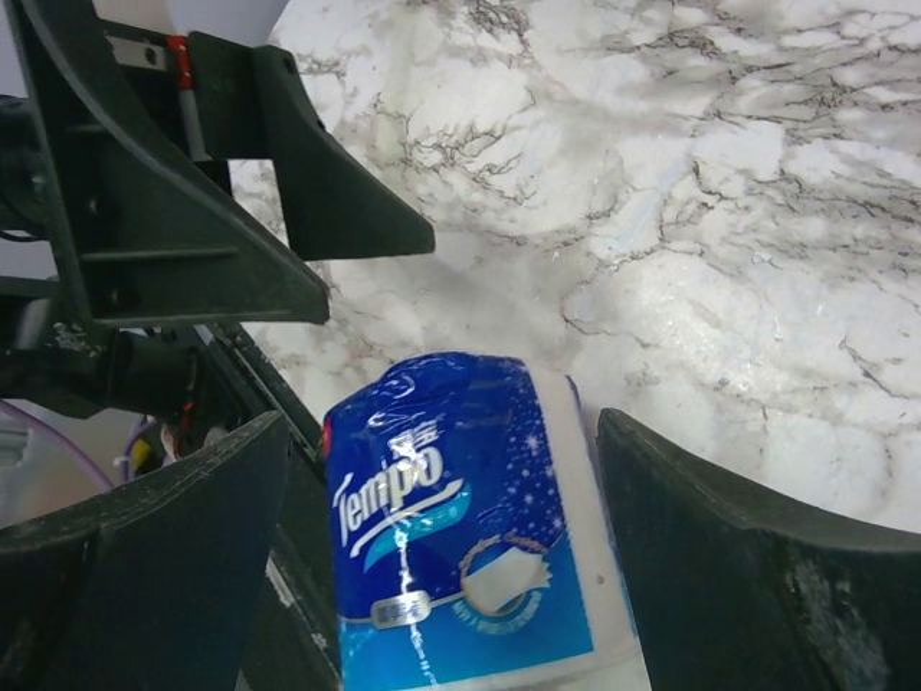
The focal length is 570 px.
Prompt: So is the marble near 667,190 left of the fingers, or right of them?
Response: right

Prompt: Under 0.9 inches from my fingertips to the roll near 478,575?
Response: no

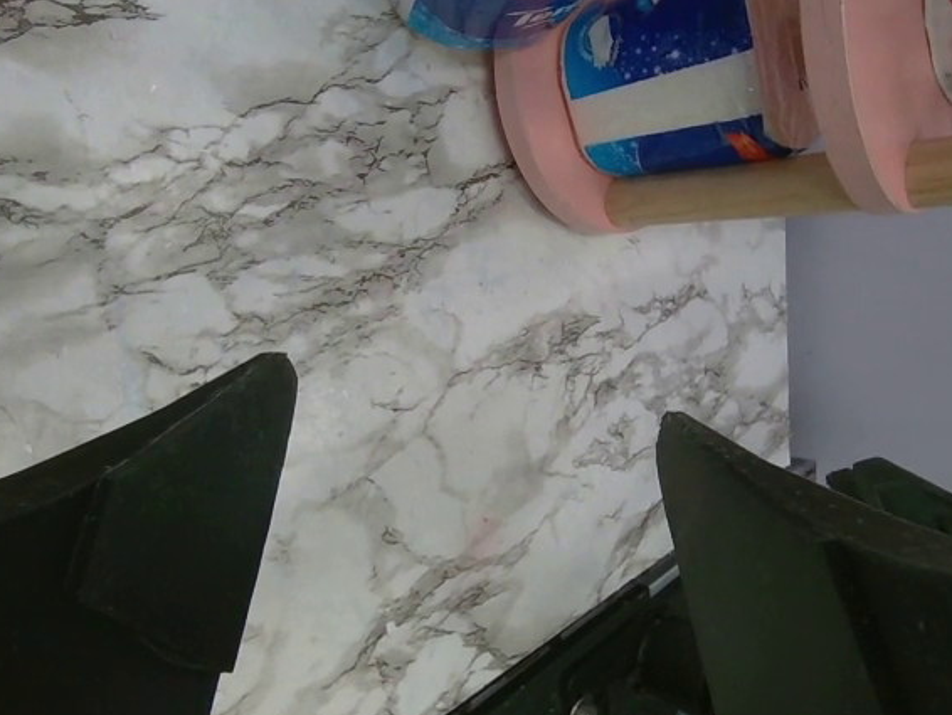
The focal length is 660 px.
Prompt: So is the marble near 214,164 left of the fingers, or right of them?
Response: left

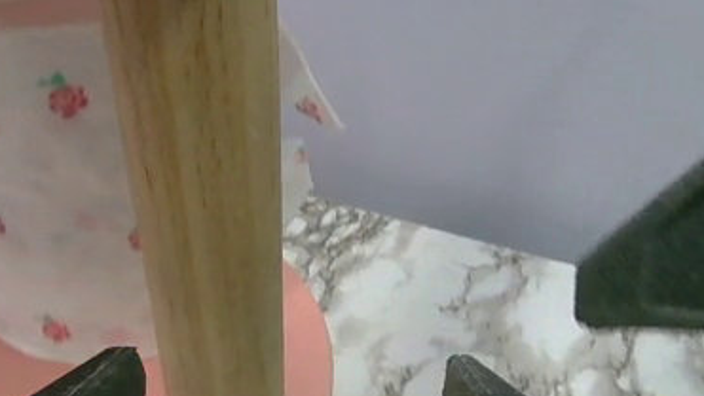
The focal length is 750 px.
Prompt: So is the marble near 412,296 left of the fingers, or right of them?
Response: right

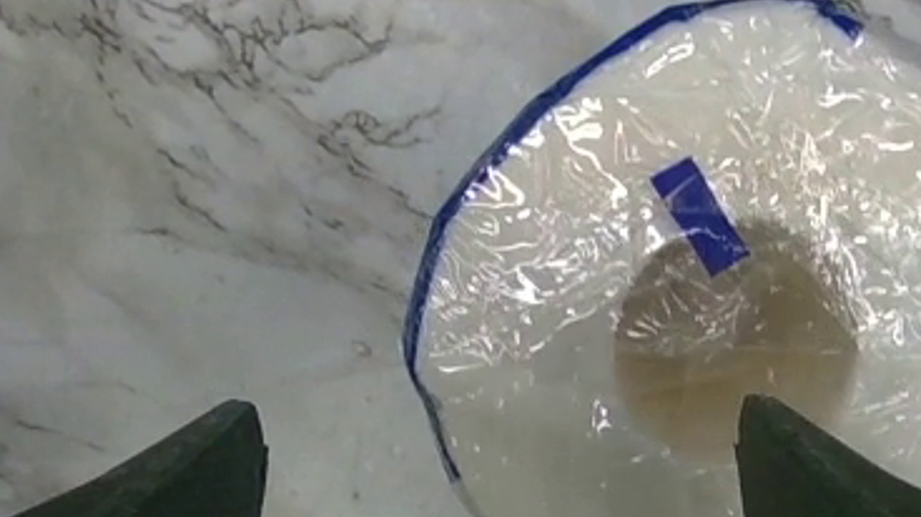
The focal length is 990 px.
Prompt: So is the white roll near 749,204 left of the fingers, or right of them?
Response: right

